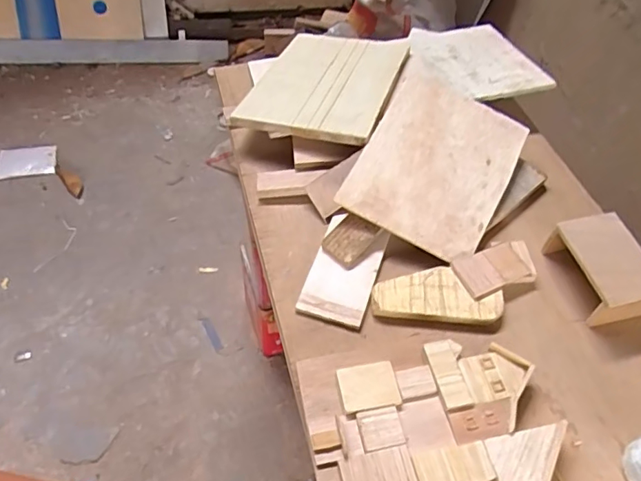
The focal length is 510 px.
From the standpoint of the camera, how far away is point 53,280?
154.9 cm

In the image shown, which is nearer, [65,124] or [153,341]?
[153,341]

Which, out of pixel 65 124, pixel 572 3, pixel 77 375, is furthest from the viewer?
pixel 65 124

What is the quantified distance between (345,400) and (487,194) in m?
0.373

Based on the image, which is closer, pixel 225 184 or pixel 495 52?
pixel 495 52

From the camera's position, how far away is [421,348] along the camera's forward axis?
63.1 cm

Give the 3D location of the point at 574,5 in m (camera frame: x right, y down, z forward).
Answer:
(0.575, -0.531, 1.158)

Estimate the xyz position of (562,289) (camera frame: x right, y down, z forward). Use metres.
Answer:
(0.333, 0.067, 0.703)

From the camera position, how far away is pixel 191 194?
180.1 cm

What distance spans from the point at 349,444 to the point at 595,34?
3.301ft

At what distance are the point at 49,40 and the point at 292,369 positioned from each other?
200.0cm

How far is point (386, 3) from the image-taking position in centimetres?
138.8

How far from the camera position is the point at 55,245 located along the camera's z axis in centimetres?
161.0

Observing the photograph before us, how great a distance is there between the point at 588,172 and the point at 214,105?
56.86 inches

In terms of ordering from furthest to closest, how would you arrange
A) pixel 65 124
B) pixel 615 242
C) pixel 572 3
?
pixel 65 124 > pixel 572 3 > pixel 615 242

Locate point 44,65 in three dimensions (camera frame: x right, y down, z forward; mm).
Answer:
(-1132, -717, 2099)

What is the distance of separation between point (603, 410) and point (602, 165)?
0.623 meters

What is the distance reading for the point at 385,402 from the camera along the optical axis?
0.578 meters

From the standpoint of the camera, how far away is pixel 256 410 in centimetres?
135.8

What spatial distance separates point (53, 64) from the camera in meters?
2.112

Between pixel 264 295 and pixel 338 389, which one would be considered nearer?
pixel 338 389

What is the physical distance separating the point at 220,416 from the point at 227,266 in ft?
1.482

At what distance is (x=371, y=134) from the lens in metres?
0.767
